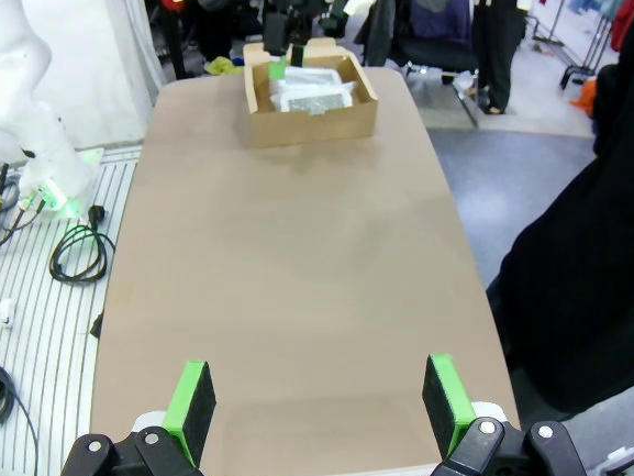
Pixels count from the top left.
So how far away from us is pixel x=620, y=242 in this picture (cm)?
42.4 centimetres
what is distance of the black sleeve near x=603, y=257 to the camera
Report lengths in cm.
45.7 centimetres
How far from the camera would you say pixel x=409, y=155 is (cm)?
76.2 centimetres
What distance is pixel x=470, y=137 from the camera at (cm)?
220.9 centimetres
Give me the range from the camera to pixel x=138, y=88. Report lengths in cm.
189.5 centimetres
